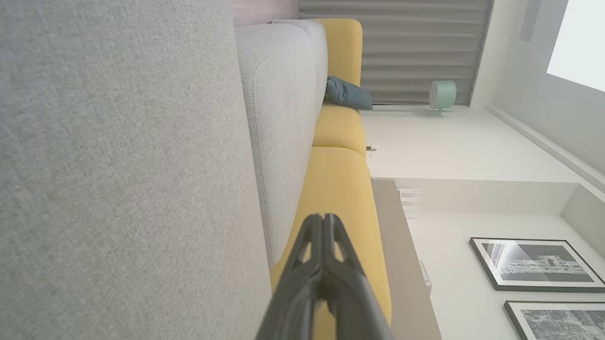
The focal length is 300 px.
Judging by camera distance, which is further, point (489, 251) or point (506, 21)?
point (506, 21)

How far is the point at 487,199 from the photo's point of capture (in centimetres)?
200.4

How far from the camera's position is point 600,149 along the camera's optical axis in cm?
194.3

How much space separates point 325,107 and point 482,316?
174.3 cm

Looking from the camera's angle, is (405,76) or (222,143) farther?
(405,76)

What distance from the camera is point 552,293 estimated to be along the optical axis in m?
1.37

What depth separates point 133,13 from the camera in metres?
0.19

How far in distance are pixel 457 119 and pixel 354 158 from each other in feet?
6.66

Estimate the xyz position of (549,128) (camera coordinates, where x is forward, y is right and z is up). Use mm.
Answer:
(2470, 2145, 368)

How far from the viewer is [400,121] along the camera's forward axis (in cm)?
305.3

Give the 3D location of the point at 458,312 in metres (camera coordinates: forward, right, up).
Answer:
(1.332, 0.750, -0.685)

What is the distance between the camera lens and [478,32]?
3.14 m

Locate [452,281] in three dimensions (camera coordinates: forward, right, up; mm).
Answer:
(1509, 805, -596)

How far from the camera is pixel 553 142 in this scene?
2.40 meters

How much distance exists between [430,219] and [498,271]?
0.58 m

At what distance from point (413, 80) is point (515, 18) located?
3.761 ft

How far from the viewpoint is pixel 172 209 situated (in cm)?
21.9

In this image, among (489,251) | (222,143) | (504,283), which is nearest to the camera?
(222,143)

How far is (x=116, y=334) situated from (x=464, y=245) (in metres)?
1.98

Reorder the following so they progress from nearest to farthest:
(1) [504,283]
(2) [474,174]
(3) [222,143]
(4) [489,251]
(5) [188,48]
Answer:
(5) [188,48] < (3) [222,143] < (1) [504,283] < (4) [489,251] < (2) [474,174]

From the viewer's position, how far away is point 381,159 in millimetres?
2280

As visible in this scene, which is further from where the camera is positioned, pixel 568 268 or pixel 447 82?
pixel 447 82

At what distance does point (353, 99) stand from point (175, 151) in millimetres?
2431
